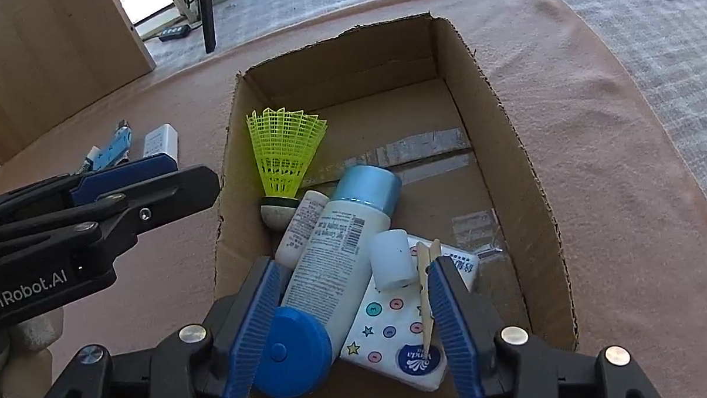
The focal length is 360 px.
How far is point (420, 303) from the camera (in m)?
0.171
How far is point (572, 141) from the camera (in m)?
0.236
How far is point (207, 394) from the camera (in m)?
0.062
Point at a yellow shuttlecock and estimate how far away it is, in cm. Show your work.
Pixel: (286, 138)
Edge pixels: (279, 196), (287, 112)
Apparent span = sqrt((287 - 279)**2 + (196 - 112)**2) = 84 px
Real span ~ 5.9 cm
Distance from the camera = focal length * real span / apparent span = 360 * 5.9 / 84 = 25.3 cm
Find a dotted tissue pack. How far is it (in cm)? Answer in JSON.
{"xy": [384, 340], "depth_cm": 16.8}
